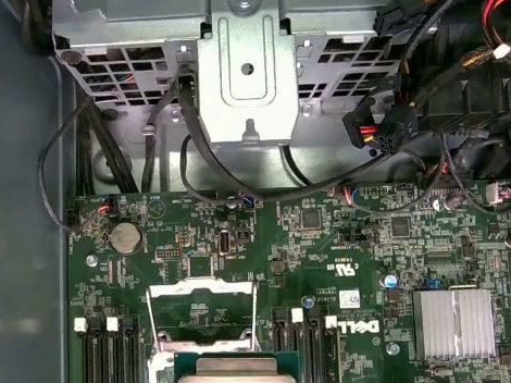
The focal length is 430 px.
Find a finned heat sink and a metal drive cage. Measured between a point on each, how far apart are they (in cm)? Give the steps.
Finned heat sink: pixel (453, 322), depth ≈ 26.6 cm
Metal drive cage: pixel (248, 63), depth ≈ 21.0 cm
Gap across the image ≈ 19.3 cm
Depth gap = 26.6 − 21.0 = 5.6 cm
Total distance = √(gap across the image² + depth gap²) = √(19.3² + 5.6²) = 20.1 cm
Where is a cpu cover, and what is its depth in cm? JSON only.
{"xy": [202, 284], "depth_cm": 28.4}
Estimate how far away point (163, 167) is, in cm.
30.6
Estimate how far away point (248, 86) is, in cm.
20.9
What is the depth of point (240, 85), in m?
0.209
